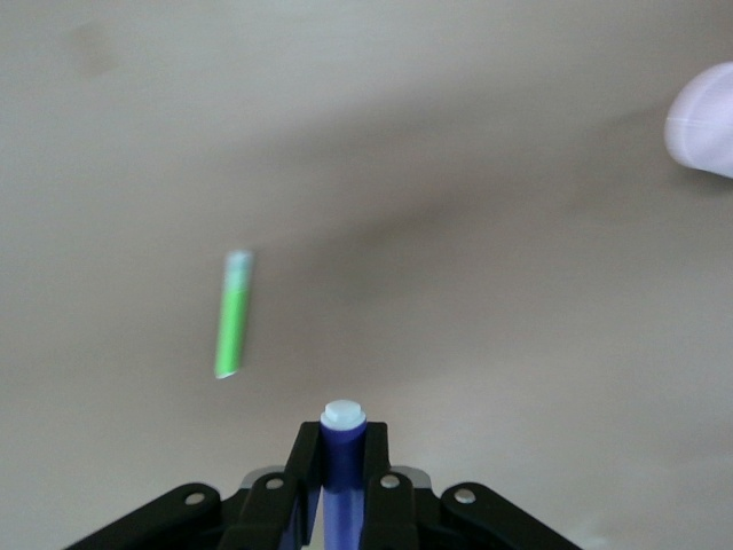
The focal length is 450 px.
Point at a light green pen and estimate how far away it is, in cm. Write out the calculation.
Position in the image: (234, 315)
Endpoints: (220, 313), (248, 316)
Apparent span = √((248 - 220)² + (316 - 313)²) = 28 px
Actual span ≈ 2.5 cm
Distance = focal length × actual span / apparent span = 450 × 2.5 / 28 = 40.2 cm
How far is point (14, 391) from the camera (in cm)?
44.3
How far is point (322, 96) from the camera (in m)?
0.33
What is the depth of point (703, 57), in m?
0.33
